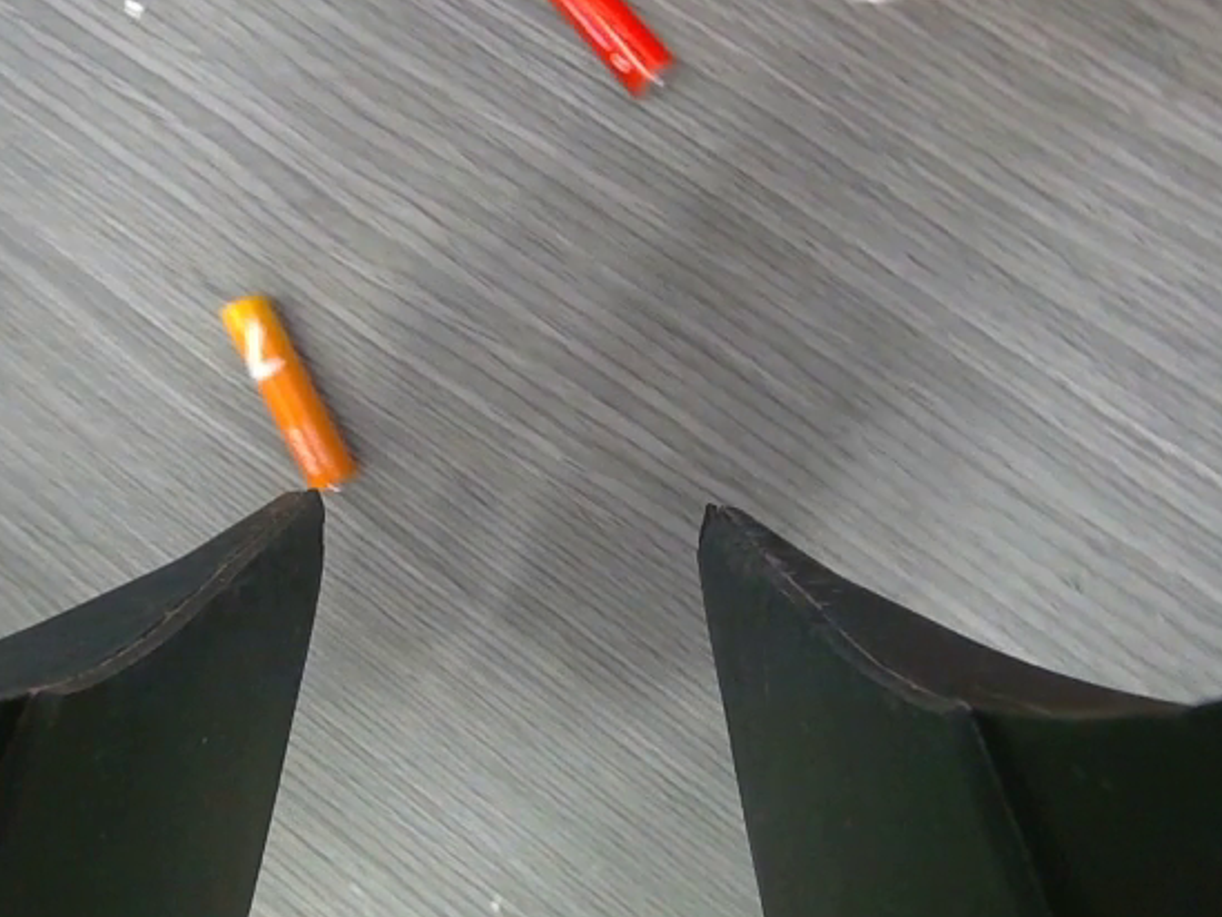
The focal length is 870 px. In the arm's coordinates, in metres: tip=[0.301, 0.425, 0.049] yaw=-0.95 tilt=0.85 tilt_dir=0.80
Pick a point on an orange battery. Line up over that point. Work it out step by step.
Orange battery: at (250, 321)
Spot straight below the gripper: (538, 498)
Offset right in the picture ~ -0.058 m
Offset up in the picture ~ 0.035 m
Picture right, in the arm's axes = (cos(yaw), sin(yaw)) = (cos(-0.95), sin(-0.95)) = (0.582, -0.813)
Picture up, in the arm's axes = (-sin(yaw), cos(yaw)) = (0.813, 0.582)
Move = offset right * picture right + offset up * picture up = -0.058 * (0.582, -0.813) + 0.035 * (0.813, 0.582) = (-0.005, 0.068) m
Target = tip + move = (0.301, 0.425) + (-0.005, 0.068) = (0.296, 0.493) m
Distance to move = sqrt((-0.005)**2 + 0.068**2) = 0.068 m
Lined up before moving (within 0.02 m)? 0.068 >= 0.02, so no
